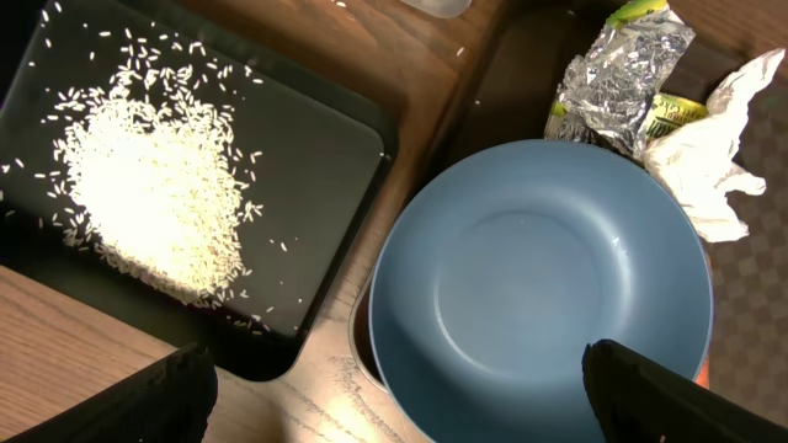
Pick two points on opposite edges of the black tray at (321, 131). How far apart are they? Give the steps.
Real size: about 20.0 cm
Opposite edges: (101, 311), (231, 33)
Size in the image = sqrt((231 - 101)^2 + (311 - 33)^2) = 307 px
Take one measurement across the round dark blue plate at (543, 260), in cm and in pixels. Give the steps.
Real size: about 19.7 cm
Opposite edges: (372, 291), (711, 291)
Size in the image = 711 - 372 = 339 px
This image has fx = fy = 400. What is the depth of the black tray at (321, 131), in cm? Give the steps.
Distance from the camera = focal length * real size / size in the image = 400 * 20.0 / 307 = 26.1 cm
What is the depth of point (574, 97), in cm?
24.6
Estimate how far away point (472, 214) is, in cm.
26.7
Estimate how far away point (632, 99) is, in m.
0.24
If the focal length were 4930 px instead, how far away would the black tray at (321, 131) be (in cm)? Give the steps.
Distance from the camera = focal length * real size / size in the image = 4930 * 20.0 / 307 = 321.2 cm
